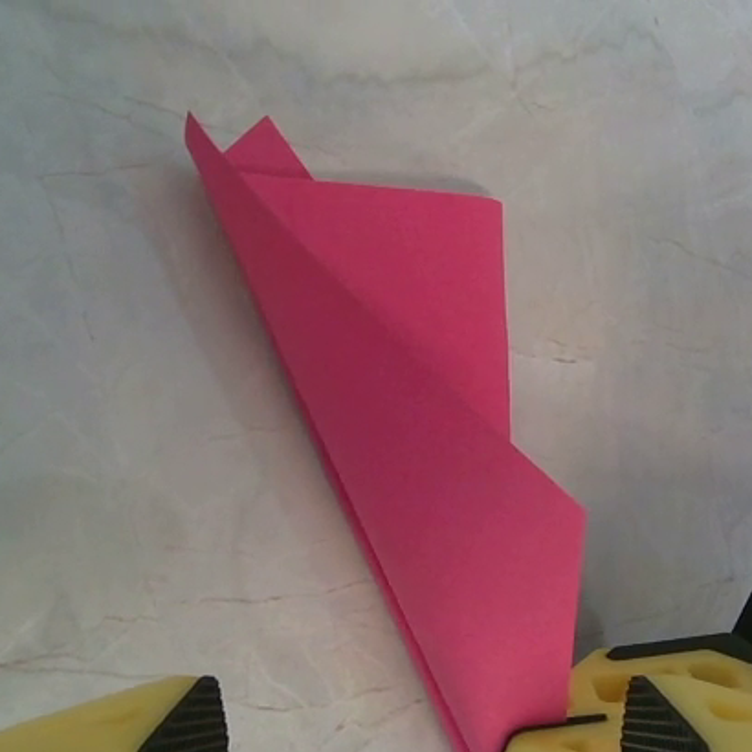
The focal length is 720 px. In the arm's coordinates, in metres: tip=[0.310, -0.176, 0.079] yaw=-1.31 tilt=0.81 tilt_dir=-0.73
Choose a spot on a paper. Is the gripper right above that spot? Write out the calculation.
Paper: at (376, 283)
Where the gripper would land: (213, 612)
Gap right in the picture ≈ 0.033 m
Gap up in the picture ≈ 0.065 m
Picture right, in the arm's axes = (cos(yaw), sin(yaw)) = (cos(-1.31), sin(-1.31)) = (0.258, -0.966)
Picture up, in the arm's axes = (-sin(yaw), cos(yaw)) = (0.966, 0.258)
Move = gap right × picture right + gap up × picture up = 0.033 × (0.258, -0.966) + 0.065 × (0.966, 0.258) = (0.071, -0.015) m
Goal = tip + move = (0.310, -0.176) + (0.071, -0.015) = (0.381, -0.191) m
Distance to move = √(0.071² + (-0.015)²) = 0.073 m
Lined up (within 0.02 m)? 0.073 ≥ 0.02, so no
